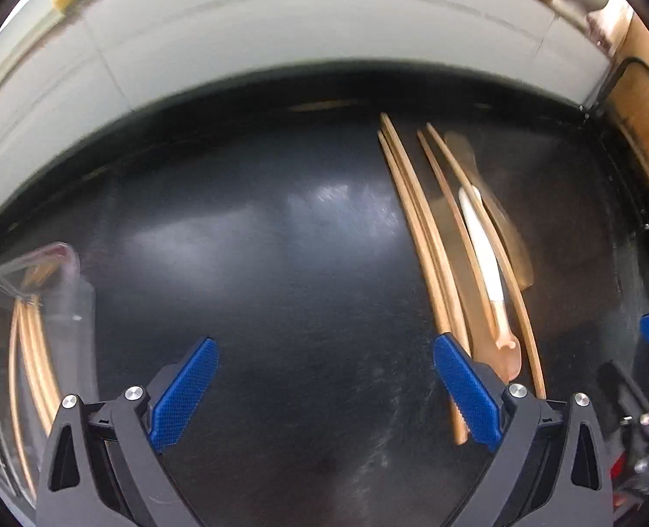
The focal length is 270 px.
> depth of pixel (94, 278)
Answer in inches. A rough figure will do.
about 5 in
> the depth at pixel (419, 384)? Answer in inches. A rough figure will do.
about 5 in
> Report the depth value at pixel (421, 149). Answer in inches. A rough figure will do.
about 7 in
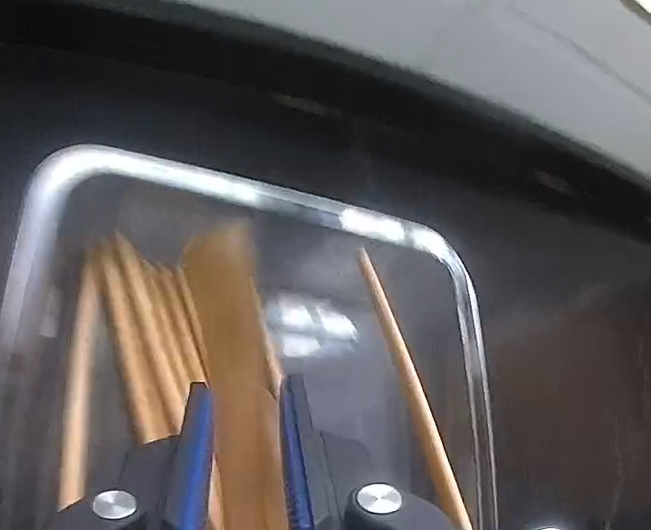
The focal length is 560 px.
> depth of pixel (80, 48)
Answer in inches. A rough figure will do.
about 10 in
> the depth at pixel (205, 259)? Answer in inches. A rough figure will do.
about 9 in
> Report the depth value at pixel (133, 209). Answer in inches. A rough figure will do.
about 9 in
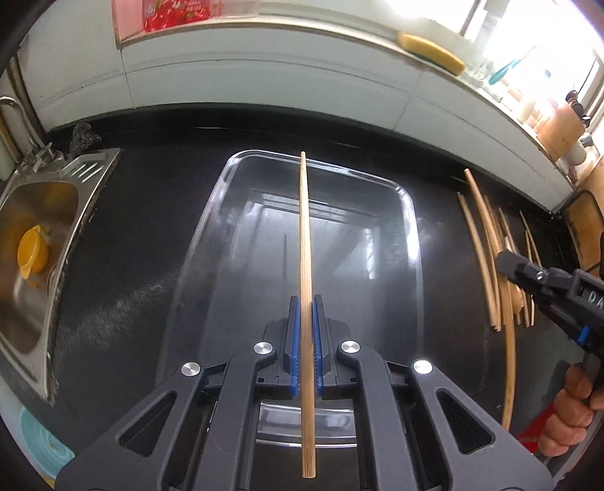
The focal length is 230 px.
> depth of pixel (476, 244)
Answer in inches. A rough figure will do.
about 11 in
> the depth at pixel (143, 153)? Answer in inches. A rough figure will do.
about 10 in
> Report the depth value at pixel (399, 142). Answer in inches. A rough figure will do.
about 12 in
